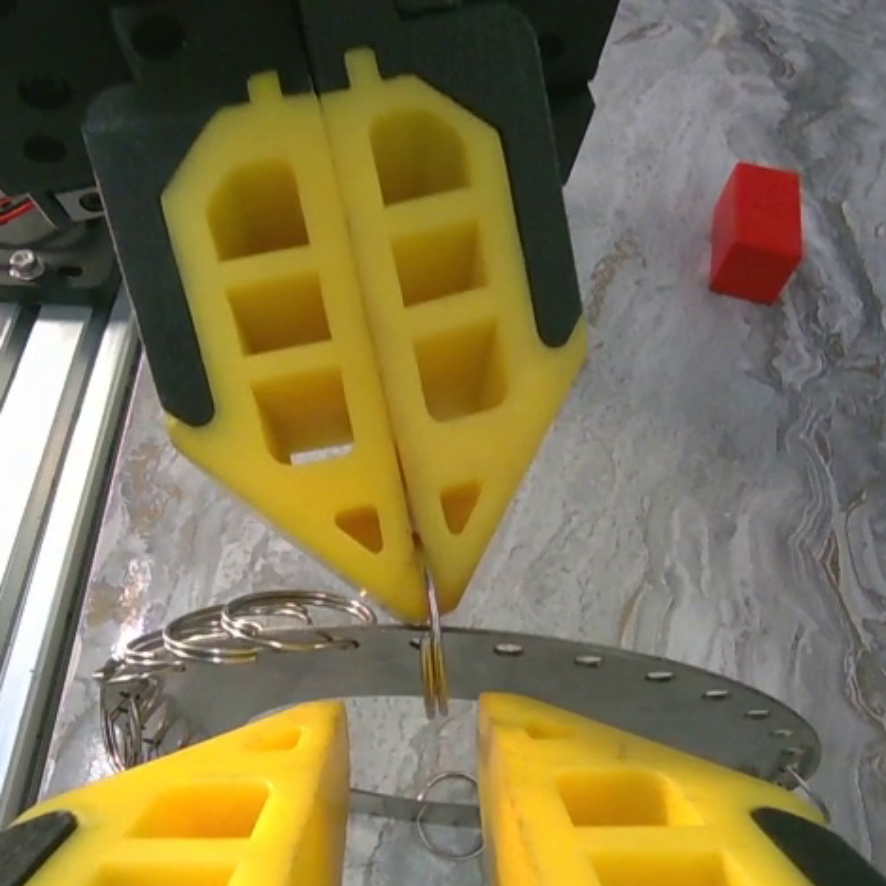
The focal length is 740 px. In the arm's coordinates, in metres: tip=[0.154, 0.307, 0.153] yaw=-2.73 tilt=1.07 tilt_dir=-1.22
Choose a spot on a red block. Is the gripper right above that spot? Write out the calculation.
Red block: pixel (758, 212)
Spot straight below the gripper: (370, 866)
Offset right in the picture ≈ 0.165 m
Offset up in the picture ≈ 0.246 m
Picture right, in the arm's axes = (cos(yaw), sin(yaw)) = (cos(-2.73), sin(-2.73)) = (-0.916, -0.400)
Picture up, in the arm's axes = (-sin(yaw), cos(yaw)) = (0.400, -0.916)
Move = offset right × picture right + offset up × picture up = 0.165 × (-0.916, -0.400) + 0.246 × (0.400, -0.916) = (-0.053, -0.291) m
Target = tip + move = (0.154, 0.307) + (-0.053, -0.291) = (0.101, 0.016) m
Length of the move = √((-0.053)² + (-0.291)²) = 0.296 m
Lined up (within 0.02 m)? 0.296 ≥ 0.02, so no
